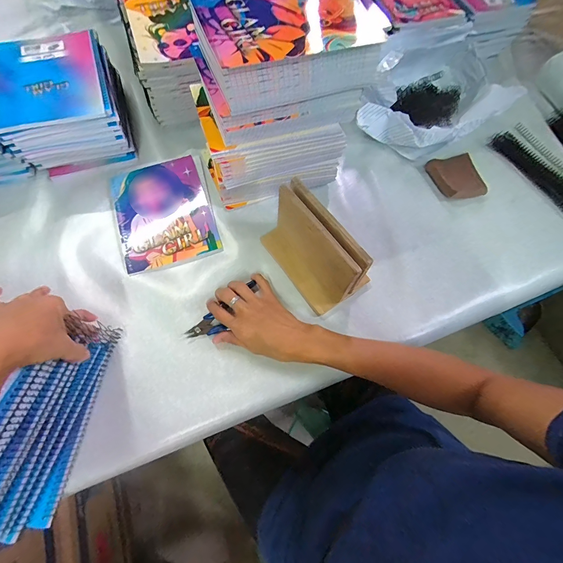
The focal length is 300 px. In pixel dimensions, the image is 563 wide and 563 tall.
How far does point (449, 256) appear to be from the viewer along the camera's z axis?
491 millimetres

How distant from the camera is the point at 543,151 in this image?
0.60 m

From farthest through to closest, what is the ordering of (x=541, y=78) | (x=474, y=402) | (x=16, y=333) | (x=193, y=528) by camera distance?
(x=193, y=528)
(x=541, y=78)
(x=474, y=402)
(x=16, y=333)

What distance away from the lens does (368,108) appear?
55.1 centimetres

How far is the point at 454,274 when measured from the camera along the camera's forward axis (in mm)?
478

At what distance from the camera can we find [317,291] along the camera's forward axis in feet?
1.45

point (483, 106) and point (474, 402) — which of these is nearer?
point (474, 402)

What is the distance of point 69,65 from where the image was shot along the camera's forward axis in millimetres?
472

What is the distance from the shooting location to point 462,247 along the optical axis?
50.1cm

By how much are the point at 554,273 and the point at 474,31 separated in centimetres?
48.7

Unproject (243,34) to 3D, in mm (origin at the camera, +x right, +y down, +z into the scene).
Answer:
(-43, -279, 337)

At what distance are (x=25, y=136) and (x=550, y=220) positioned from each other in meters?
0.87

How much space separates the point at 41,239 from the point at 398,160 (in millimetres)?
643

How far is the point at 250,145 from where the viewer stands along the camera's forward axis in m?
0.42

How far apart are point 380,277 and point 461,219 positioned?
0.661 ft

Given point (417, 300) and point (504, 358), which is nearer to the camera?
point (417, 300)

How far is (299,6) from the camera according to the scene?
368 mm

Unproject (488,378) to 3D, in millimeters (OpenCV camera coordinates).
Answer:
(234, 110, 337)

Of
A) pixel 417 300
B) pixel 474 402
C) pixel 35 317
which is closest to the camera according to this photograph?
pixel 35 317

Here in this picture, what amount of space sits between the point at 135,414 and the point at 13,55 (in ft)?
1.92

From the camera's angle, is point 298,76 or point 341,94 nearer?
point 298,76

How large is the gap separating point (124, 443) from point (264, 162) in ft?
1.37

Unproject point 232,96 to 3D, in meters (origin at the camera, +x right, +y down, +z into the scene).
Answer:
(-0.057, -0.213, 0.343)
